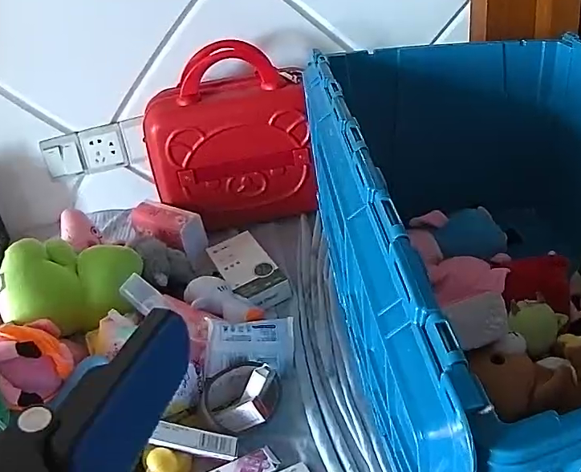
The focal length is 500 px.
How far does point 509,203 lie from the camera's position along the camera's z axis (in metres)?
0.77

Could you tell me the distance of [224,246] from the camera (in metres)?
0.78

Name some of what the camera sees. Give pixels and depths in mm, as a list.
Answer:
- metal watch [245,389]: 536 mm
- red bear case [229,152]: 766 mm
- blue bin [390,313]: 271 mm
- green plush [57,281]: 586 mm

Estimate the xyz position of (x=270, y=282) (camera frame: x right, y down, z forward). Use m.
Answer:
(-0.029, 0.066, 0.698)

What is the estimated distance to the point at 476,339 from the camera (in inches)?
18.03

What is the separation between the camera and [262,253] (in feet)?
2.47

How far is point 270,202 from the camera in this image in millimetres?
823

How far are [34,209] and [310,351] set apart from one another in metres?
0.66

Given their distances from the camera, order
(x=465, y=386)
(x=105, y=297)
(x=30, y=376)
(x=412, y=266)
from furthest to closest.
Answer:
1. (x=105, y=297)
2. (x=30, y=376)
3. (x=412, y=266)
4. (x=465, y=386)

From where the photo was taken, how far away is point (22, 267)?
1.867 feet

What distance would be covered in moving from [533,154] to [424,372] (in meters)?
0.63

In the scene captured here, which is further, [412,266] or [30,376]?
[30,376]

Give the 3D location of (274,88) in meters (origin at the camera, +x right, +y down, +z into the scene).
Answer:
(-0.028, -0.227, 0.748)

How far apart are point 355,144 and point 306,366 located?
0.32 metres

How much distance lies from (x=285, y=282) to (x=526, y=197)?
17.06 inches

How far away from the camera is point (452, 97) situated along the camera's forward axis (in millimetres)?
666

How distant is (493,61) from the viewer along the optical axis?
0.64m

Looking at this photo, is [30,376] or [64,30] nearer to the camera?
[30,376]
